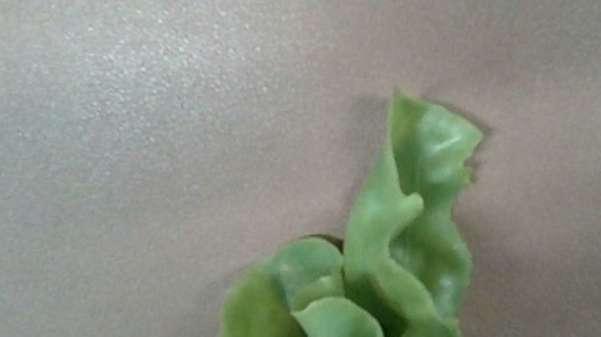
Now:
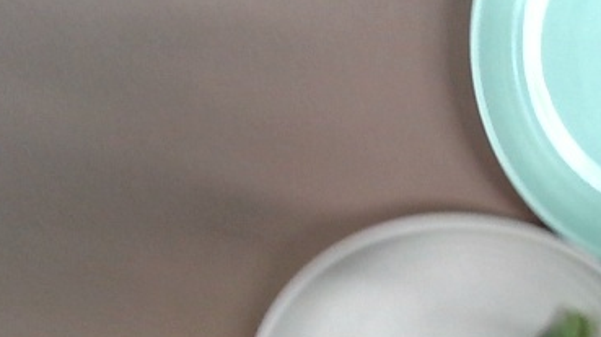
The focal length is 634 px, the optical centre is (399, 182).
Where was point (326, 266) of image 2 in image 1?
out of view
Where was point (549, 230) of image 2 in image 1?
out of view
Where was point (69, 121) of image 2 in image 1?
out of view
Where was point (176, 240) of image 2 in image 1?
out of view
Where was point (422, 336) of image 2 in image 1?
out of view
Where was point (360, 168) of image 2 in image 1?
out of view
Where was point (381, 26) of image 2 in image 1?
out of view
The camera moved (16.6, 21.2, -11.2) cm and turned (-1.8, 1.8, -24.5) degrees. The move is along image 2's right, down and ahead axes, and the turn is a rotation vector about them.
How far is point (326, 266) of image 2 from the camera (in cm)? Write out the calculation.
Same point in image 1: out of view, so can't triangulate
Estimated depth: about 27.5 cm
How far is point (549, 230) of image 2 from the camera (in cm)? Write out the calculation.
Same point in image 1: out of view, so can't triangulate
Estimated depth: about 28.5 cm
